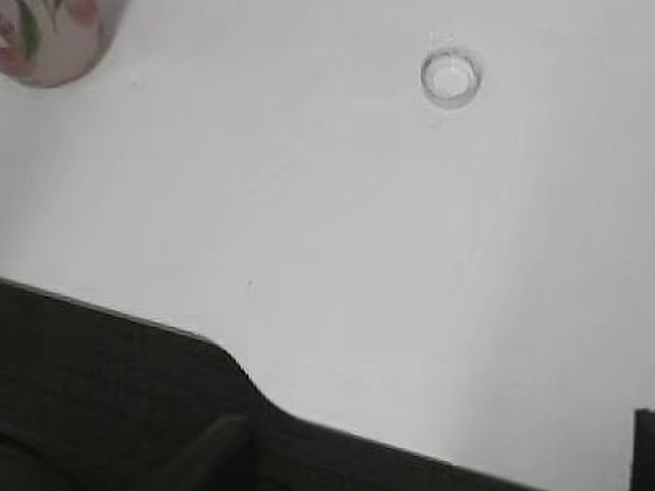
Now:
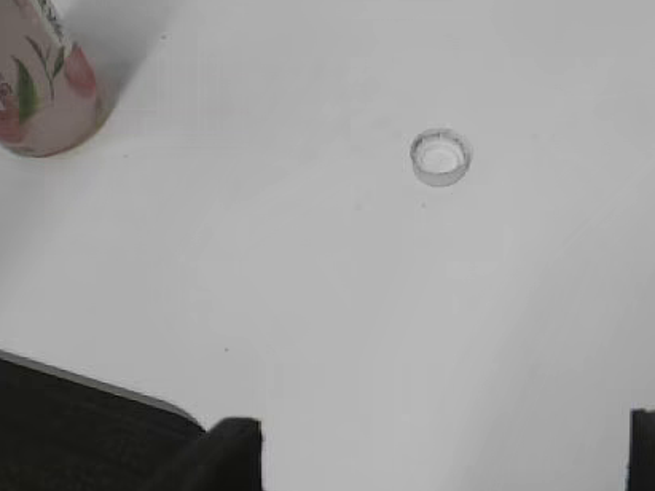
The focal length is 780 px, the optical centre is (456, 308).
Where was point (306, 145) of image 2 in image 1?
[314, 67]
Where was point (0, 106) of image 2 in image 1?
[4, 43]
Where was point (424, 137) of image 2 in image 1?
[434, 57]
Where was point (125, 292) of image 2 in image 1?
[148, 228]
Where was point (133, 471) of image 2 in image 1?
[163, 352]
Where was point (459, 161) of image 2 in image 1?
[470, 81]
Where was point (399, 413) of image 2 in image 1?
[419, 342]
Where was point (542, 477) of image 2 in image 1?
[555, 399]
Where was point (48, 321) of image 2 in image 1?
[79, 259]
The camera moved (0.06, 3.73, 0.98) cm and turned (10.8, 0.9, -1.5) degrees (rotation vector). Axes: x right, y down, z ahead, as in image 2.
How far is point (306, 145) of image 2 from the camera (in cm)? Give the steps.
In image 1: (314, 67)
Lens distortion: small
With the camera's turn undone = (314, 67) rotated by (-10.8, -0.9, 1.5) degrees = (311, 217)
Shift in y = 217 - 145 = 72 px
Pixels from centre = 217 - 308 = -91 px
Depth = (focal length * move down - pixels from centre * move ahead) / shift = (780 * 3.73 - (-91) * 0.98) / 72 = (2909.4 - (-89.18)) / 72 = 2998.58 / 72 = 41.6 cm
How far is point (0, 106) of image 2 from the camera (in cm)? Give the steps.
In image 1: (4, 43)
Lens distortion: small
With the camera's turn undone = (4, 43) rotated by (-10.8, -0.9, 1.5) degrees = (14, 186)
Shift in y = 186 - 106 = 80 px
Pixels from centre = 186 - 308 = -122 px
Depth = (focal length * move down - pixels from centre * move ahead) / shift = (780 * 3.73 - (-122) * 0.98) / 80 = (2909.4 - (-119.56)) / 80 = 3028.96 / 80 = 37.9 cm
